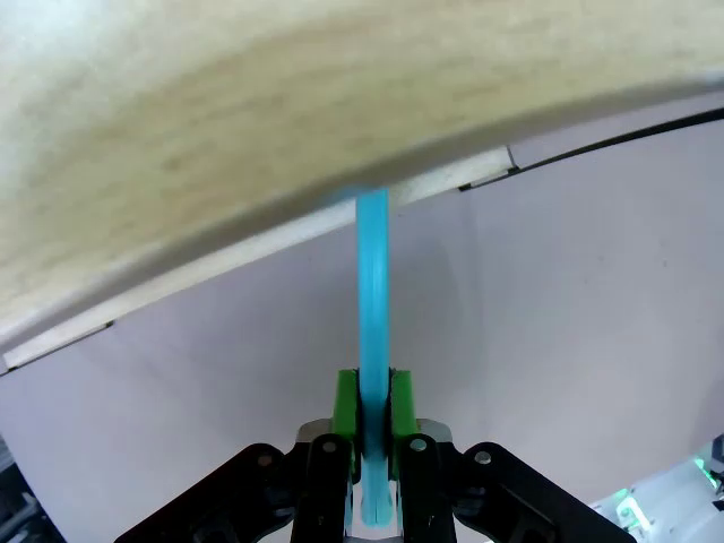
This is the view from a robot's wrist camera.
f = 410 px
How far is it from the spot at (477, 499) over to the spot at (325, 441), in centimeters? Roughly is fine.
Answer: 4cm.
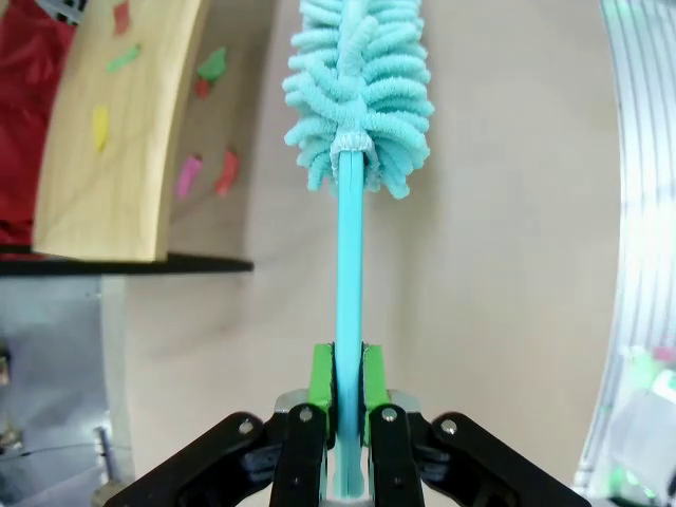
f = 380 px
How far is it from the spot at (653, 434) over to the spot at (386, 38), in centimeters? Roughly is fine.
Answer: 53cm.
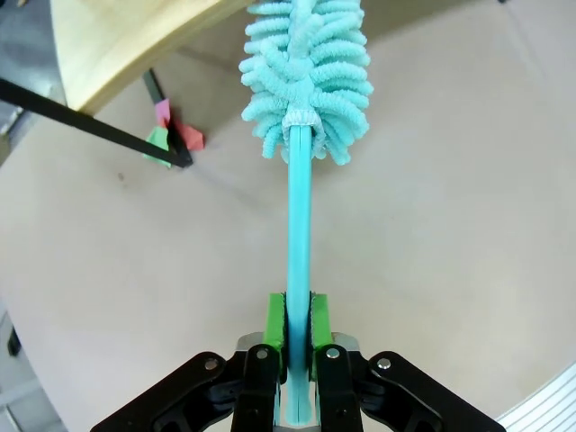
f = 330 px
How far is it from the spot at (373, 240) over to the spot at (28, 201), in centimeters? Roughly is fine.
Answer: 44cm.
